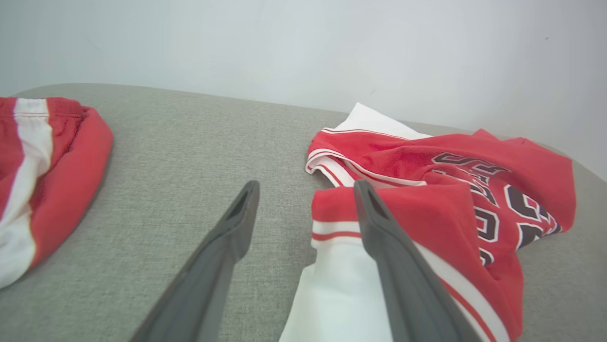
### Find any garment and give the pixel.
x=444, y=201

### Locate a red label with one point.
Can't see any red label

### Would you say the point at x=346, y=109 sits under 0.4 meters away from the camera? Return a boolean.
False

